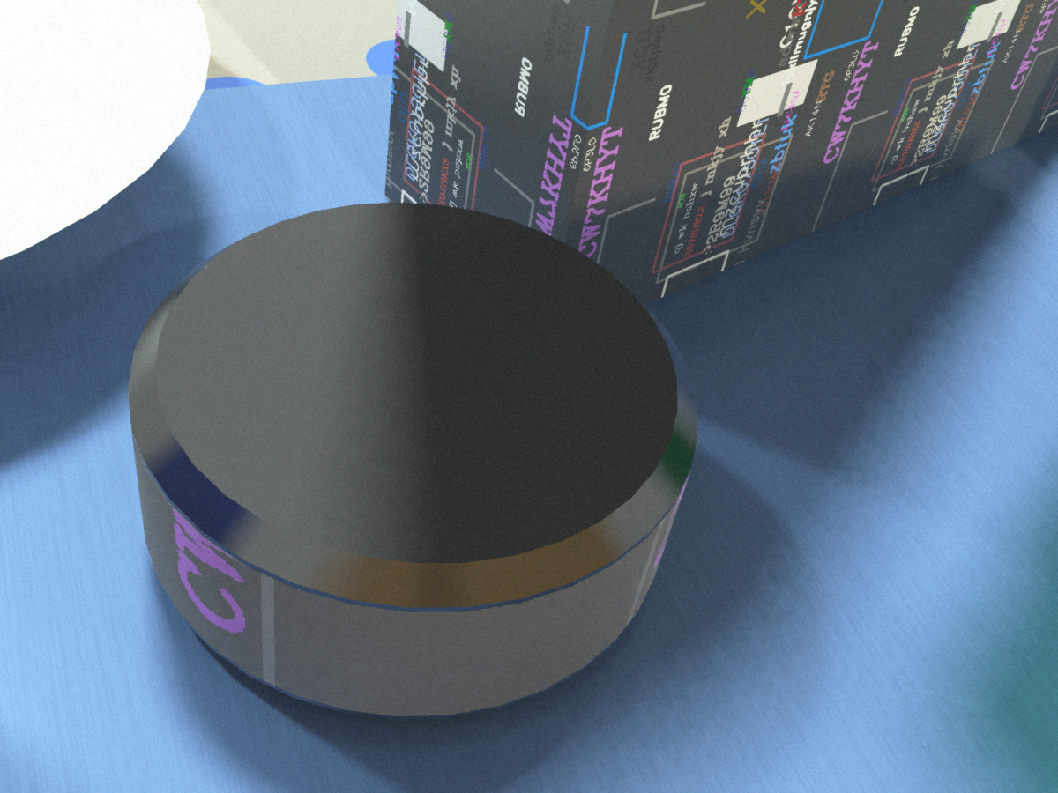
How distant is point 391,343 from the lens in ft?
0.609

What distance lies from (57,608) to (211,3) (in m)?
0.190

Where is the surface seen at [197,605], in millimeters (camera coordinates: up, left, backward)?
(-30, 47, -175)

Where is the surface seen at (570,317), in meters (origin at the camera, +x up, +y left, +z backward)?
(0.012, -0.007, -0.195)

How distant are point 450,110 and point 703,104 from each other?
0.048 meters

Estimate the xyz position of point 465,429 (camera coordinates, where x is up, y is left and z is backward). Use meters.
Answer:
(-0.005, 0.009, -0.175)

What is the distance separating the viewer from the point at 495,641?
6.52 inches

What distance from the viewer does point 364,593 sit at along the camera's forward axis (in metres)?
0.157

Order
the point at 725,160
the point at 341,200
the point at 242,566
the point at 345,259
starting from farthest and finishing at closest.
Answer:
the point at 341,200, the point at 725,160, the point at 345,259, the point at 242,566

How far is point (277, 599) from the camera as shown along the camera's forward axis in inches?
6.34

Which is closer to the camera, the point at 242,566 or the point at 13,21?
the point at 242,566

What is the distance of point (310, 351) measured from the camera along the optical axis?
18.2 centimetres

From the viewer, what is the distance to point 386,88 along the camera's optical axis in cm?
30.2

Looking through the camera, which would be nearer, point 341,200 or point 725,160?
point 725,160

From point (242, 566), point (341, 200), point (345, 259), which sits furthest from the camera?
point (341, 200)

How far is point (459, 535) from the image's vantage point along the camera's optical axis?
0.529ft

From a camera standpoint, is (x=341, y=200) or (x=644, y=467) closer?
(x=644, y=467)

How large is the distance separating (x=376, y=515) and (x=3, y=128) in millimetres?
154

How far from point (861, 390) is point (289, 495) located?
129 millimetres

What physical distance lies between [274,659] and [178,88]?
129 mm

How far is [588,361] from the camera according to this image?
189 millimetres

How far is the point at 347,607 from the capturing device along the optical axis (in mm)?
158

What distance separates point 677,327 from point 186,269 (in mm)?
99
